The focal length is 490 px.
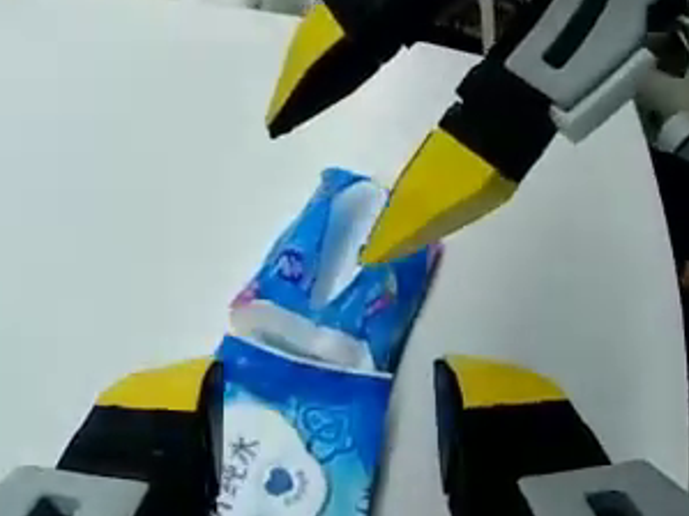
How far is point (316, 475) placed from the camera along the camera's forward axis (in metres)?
0.229

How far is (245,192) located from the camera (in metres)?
0.381

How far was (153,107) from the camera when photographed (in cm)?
43.6

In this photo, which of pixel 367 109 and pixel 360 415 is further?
pixel 367 109

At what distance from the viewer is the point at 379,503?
0.251 meters

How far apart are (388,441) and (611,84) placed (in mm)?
234

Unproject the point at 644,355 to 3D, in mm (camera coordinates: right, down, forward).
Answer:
(218, 84, 308)

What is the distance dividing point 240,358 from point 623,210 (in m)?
0.348

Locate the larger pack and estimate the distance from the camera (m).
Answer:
(289, 457), 0.233 m

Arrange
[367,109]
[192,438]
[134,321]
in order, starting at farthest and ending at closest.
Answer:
[367,109] → [134,321] → [192,438]

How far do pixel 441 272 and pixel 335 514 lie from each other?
0.188 meters

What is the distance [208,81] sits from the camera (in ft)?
1.527

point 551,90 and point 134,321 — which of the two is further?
point 134,321

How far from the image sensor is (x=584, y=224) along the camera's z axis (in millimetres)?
381

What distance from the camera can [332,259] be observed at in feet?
0.899

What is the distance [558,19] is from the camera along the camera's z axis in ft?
0.324

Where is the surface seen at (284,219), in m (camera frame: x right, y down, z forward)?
(-0.045, -0.028, 0.366)

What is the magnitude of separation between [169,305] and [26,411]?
12.5 centimetres

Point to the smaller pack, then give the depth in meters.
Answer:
(344,252), 0.275 meters
